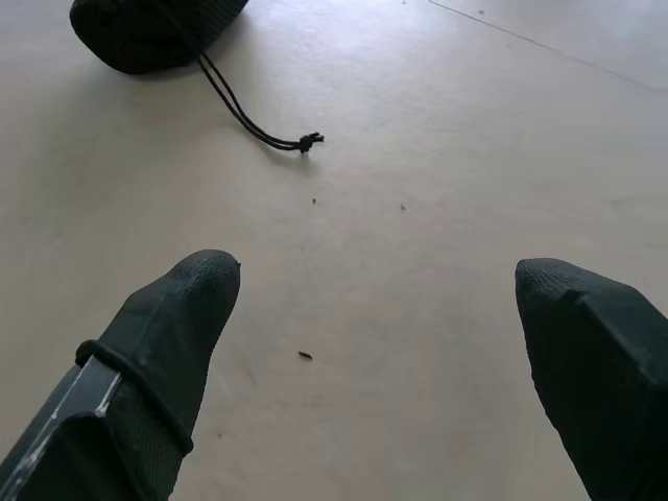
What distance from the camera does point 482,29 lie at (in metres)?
0.28

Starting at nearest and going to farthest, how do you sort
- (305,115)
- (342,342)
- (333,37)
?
(342,342)
(305,115)
(333,37)

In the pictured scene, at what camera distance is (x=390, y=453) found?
0.12 metres

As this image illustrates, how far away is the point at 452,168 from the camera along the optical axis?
7.91 inches

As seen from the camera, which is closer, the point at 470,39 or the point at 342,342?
the point at 342,342

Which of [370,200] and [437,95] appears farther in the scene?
[437,95]

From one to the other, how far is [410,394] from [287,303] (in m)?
0.06

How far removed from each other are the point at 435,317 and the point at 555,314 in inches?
2.89

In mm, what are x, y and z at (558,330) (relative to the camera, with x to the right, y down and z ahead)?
(43, 14, 76)

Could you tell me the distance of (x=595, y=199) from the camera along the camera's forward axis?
0.632 feet

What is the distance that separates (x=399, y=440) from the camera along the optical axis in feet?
0.41

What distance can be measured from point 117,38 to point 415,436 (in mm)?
237

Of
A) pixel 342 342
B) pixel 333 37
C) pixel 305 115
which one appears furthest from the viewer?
pixel 333 37

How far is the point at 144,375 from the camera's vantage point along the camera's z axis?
0.201ft

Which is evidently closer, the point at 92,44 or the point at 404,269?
the point at 404,269

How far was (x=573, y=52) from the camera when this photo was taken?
0.27 metres

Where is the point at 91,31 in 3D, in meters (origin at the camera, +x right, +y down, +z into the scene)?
(-0.125, -0.117, 0.214)

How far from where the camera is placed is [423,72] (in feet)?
0.82

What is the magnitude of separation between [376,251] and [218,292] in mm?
91

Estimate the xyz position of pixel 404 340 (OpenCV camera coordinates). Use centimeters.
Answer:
(2.7, 3.1, 14.5)

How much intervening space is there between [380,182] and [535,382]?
12.4 centimetres

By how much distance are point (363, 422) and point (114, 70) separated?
0.24 metres

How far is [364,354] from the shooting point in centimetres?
14.4
